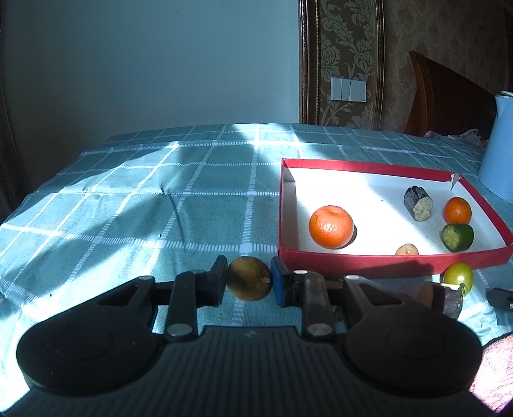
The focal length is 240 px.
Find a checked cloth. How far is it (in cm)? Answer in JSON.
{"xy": [128, 199], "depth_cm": 31.6}
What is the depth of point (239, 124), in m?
0.63
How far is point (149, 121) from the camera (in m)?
0.80
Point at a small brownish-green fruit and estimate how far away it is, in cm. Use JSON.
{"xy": [249, 277], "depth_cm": 13.4}
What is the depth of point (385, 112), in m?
0.94
